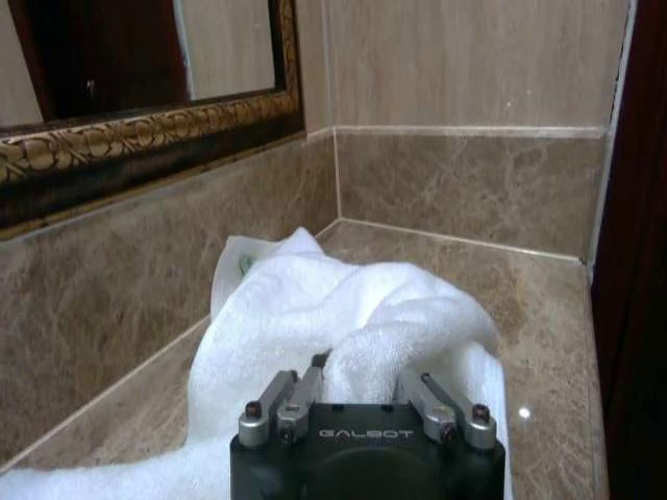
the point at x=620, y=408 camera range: 17.4 in
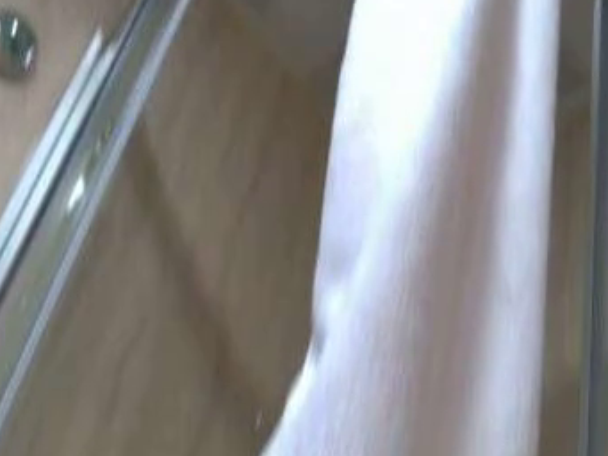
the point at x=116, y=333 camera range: 42.0 in
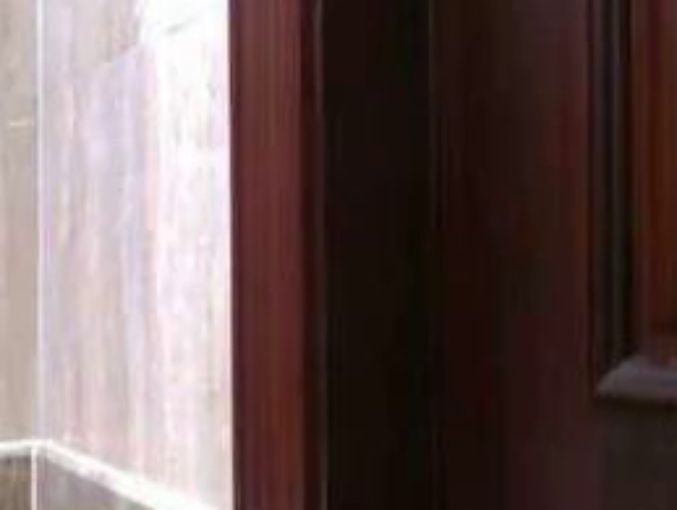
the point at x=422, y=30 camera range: 23.5 in
